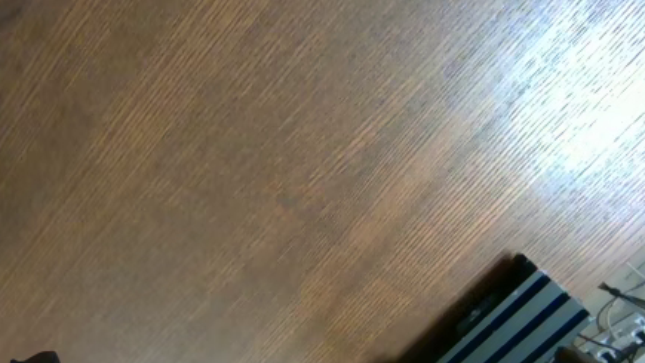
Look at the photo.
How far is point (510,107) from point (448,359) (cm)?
16.3 centimetres
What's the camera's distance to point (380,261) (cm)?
30.9 centimetres
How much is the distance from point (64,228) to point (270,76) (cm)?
15.8 centimetres
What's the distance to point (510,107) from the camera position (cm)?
28.4 centimetres
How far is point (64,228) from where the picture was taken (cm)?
28.7 centimetres
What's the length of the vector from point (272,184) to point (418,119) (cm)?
9.4 centimetres
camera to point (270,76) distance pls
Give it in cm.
26.9 centimetres
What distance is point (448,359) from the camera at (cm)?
31.2 centimetres
